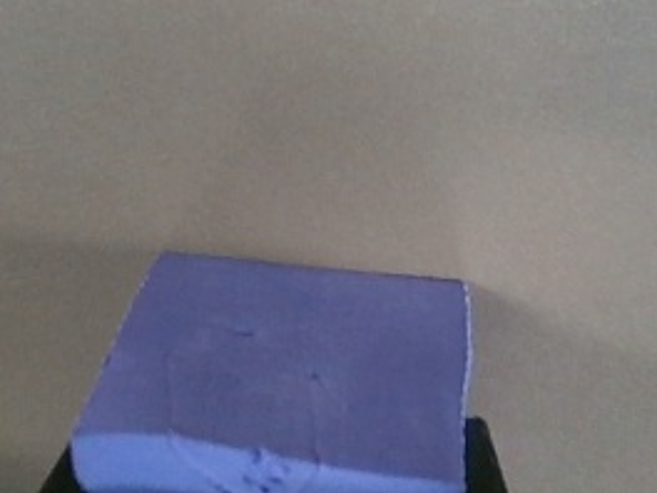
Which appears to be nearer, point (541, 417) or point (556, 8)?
point (556, 8)

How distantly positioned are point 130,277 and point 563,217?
3.25 inches

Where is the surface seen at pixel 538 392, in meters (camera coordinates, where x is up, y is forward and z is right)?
(-0.028, 0.193, 0.041)

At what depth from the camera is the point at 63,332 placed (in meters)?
0.192

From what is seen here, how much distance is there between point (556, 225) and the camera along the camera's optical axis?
0.179m

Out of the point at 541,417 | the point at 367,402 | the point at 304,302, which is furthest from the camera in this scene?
the point at 541,417

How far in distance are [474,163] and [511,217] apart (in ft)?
0.042

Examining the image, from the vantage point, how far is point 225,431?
0.140 m

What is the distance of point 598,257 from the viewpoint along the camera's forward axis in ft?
0.595

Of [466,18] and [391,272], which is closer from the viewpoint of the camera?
[466,18]

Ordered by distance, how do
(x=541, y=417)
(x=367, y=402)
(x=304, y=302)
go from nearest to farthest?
(x=367, y=402), (x=304, y=302), (x=541, y=417)

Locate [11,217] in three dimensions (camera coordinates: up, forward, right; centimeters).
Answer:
(0.6, 18.4, -6.0)

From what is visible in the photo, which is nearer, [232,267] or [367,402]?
[367,402]

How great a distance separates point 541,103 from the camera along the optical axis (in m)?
0.170

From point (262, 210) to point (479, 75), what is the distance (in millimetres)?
47

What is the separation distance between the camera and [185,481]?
138 millimetres

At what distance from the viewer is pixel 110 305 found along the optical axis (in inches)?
7.47

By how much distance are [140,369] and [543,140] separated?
8.0 cm

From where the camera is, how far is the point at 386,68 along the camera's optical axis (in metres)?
0.169

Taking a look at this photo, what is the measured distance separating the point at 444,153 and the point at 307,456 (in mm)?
64

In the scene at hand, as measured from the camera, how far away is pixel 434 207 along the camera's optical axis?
17.9cm

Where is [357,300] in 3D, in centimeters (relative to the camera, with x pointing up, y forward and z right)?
(-0.9, 17.7, 0.5)
